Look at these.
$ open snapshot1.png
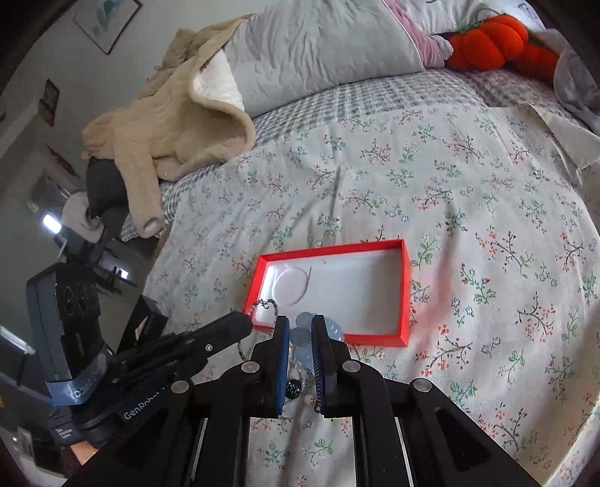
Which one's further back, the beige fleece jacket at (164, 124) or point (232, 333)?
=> Comparing point (232, 333) and the beige fleece jacket at (164, 124), the more distant object is the beige fleece jacket at (164, 124).
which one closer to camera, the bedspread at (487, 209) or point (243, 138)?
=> The nearer to the camera, of the bedspread at (487, 209) and point (243, 138), is the bedspread at (487, 209).
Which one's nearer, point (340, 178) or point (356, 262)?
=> Between point (340, 178) and point (356, 262), the one closer to the camera is point (356, 262).
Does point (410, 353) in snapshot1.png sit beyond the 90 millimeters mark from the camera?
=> Yes
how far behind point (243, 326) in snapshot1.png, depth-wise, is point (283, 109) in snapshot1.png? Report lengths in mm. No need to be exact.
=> Subtracting the depth of point (243, 326) in snapshot1.png from that of point (283, 109) in snapshot1.png gives 449 millimeters.
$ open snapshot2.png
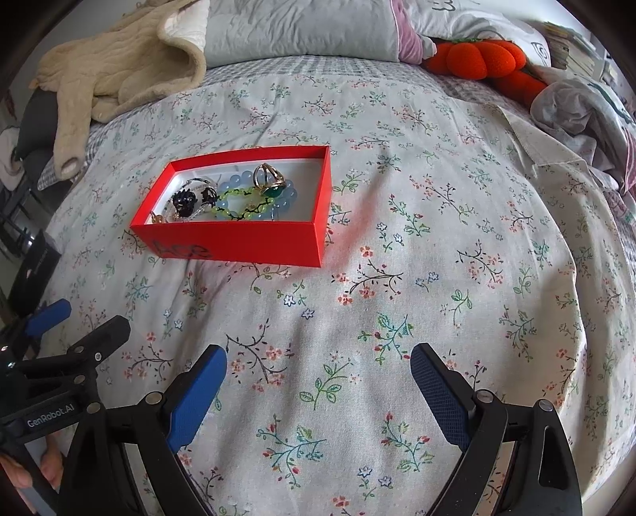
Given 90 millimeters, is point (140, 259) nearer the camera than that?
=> No
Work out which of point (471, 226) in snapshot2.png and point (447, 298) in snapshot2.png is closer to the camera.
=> Between point (447, 298) in snapshot2.png and point (471, 226) in snapshot2.png, the nearer to the camera turns out to be point (447, 298) in snapshot2.png.
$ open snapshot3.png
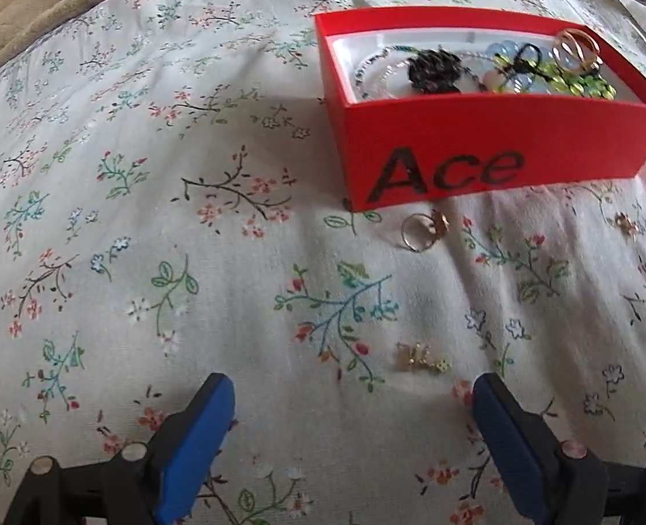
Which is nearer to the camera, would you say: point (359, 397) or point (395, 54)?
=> Of point (359, 397) and point (395, 54), the shallower in depth is point (359, 397).
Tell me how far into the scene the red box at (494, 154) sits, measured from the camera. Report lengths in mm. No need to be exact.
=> Looking through the camera, the red box at (494, 154) is about 129 millimeters away.
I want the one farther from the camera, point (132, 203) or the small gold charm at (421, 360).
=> Comparing point (132, 203) with the small gold charm at (421, 360), the object at greater depth is point (132, 203).
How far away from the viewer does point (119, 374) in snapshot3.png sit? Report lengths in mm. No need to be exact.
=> Measured from the camera, point (119, 374) in snapshot3.png is 120 millimeters away.
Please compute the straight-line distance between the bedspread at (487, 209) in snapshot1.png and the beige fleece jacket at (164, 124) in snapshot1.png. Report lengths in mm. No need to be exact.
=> The vector from the bedspread at (487, 209) in snapshot1.png to the beige fleece jacket at (164, 124) in snapshot1.png has a length of 1096 millimeters.
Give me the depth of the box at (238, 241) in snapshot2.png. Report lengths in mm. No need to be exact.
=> The box at (238, 241) in snapshot2.png sits 180 millimeters from the camera.
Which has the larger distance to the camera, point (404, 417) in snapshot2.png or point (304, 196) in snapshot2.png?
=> When point (404, 417) in snapshot2.png and point (304, 196) in snapshot2.png are compared by camera distance, the farther is point (304, 196) in snapshot2.png.
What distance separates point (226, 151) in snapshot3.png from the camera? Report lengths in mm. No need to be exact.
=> The camera's distance to point (226, 151) in snapshot3.png comes out to 172 millimeters.
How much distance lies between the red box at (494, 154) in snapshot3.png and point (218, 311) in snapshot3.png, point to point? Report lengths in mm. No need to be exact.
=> The actual distance between the red box at (494, 154) in snapshot3.png and point (218, 311) in snapshot3.png is close to 127 millimeters.
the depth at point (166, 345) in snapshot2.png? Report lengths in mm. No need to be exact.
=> Along the camera's viewing axis, point (166, 345) in snapshot2.png is 182 millimeters out.
